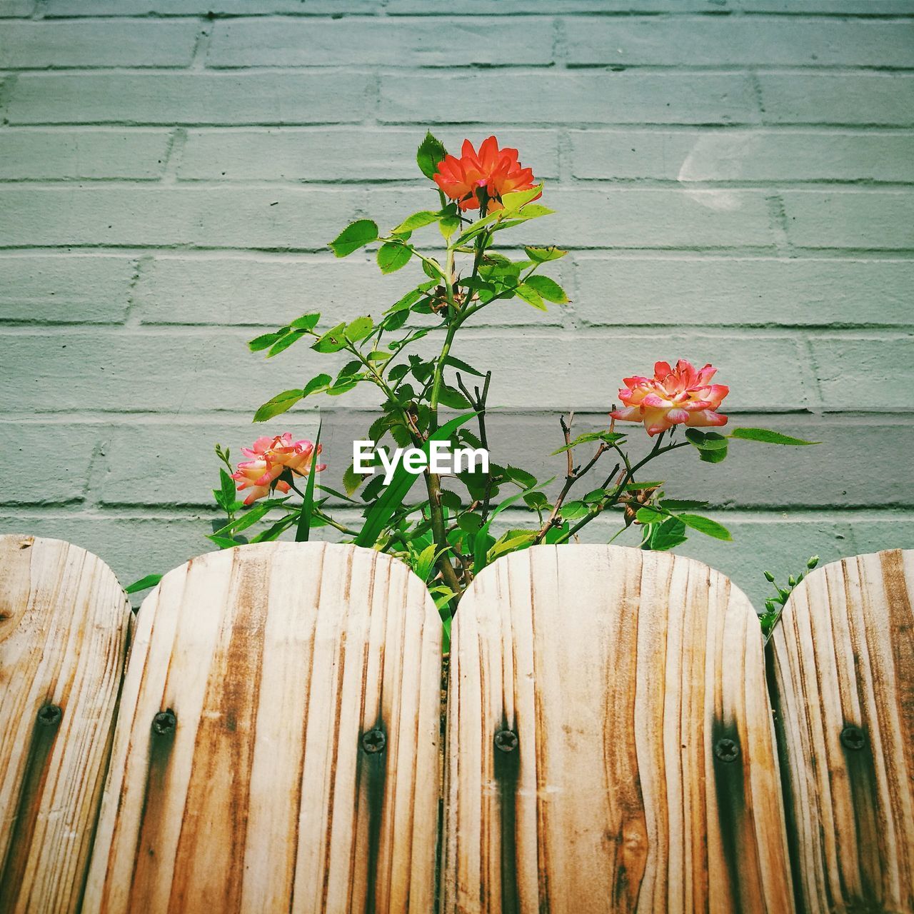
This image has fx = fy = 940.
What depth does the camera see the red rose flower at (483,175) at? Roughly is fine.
0.49 m
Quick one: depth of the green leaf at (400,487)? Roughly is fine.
0.48 m
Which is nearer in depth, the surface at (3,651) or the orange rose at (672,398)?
the surface at (3,651)
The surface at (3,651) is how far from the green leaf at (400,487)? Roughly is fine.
0.20 m
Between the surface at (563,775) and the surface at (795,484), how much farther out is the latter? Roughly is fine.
0.29 m
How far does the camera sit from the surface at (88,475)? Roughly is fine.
0.68 m
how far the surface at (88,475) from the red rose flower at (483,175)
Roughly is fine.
0.38 m
